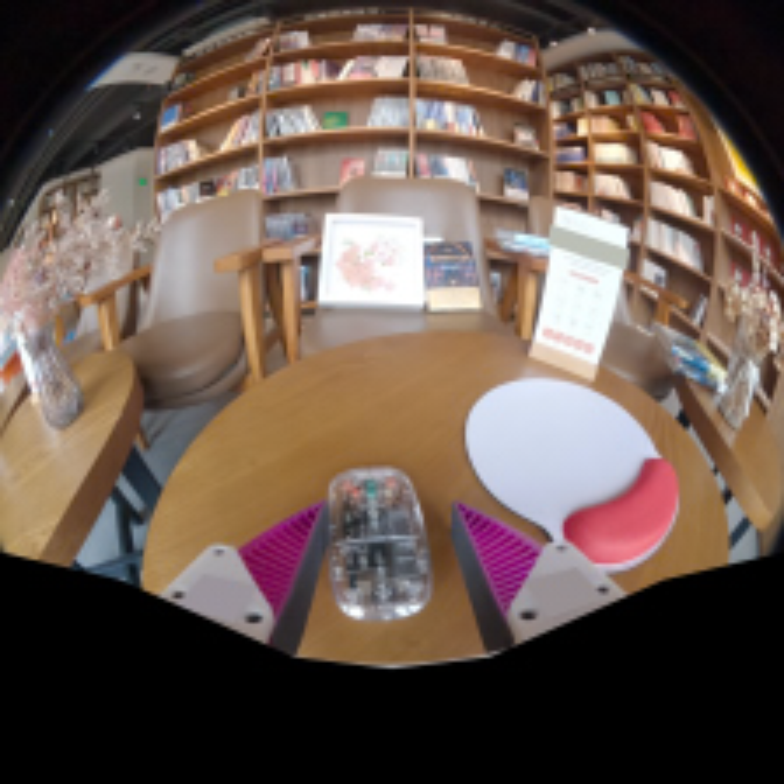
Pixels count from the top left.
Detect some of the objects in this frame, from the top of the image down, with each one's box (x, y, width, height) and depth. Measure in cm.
- book: [340, 158, 24, 28]; 154.8 cm
- book: [504, 168, 24, 35]; 153.4 cm
- brown leather chair: [301, 175, 210, 179]; 84.9 cm
- brown leather chair: [80, 189, 196, 221]; 69.0 cm
- white desk calendar: [528, 210, 102, 172]; 30.5 cm
- white framed picture: [318, 214, 106, 94]; 82.4 cm
- book: [424, 242, 59, 70]; 82.6 cm

